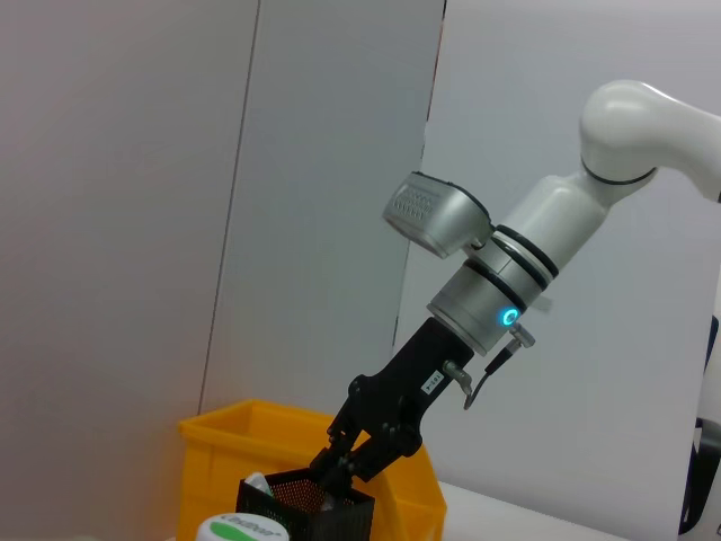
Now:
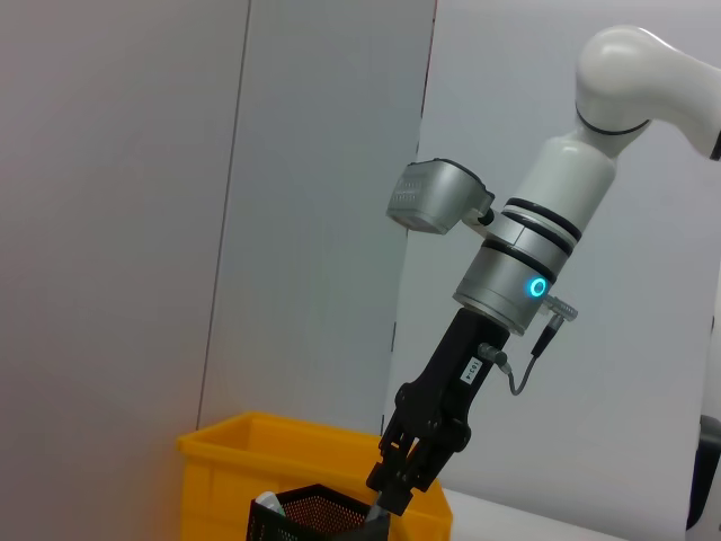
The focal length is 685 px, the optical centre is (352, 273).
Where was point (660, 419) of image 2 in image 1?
[654, 419]
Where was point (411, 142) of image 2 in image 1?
[415, 144]
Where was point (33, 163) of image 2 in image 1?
[47, 152]
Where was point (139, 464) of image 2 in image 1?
[141, 446]
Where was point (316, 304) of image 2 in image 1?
[318, 297]
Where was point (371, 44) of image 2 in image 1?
[379, 42]
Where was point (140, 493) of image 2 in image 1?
[142, 473]
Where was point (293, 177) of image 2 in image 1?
[299, 171]
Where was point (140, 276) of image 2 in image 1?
[147, 264]
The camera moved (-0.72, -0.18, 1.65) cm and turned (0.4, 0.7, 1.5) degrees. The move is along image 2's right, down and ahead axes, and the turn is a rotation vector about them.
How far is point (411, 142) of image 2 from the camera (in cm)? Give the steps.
In image 1: (415, 144)
Lens distortion: small
Without the rotation = (415, 144) rotated by (-0.4, -0.7, -1.5) degrees = (403, 148)
Shift in x = 403 − 411 = -8 px, too small to triangulate
Depth ≈ 96.8 cm
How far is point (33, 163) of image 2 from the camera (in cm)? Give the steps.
In image 1: (47, 152)
Lens distortion: small
Without the rotation = (47, 152) rotated by (-0.4, -0.7, -1.5) degrees = (34, 164)
Shift in x = 34 − 33 = 1 px, too small to triangulate
Depth ≈ 45.8 cm
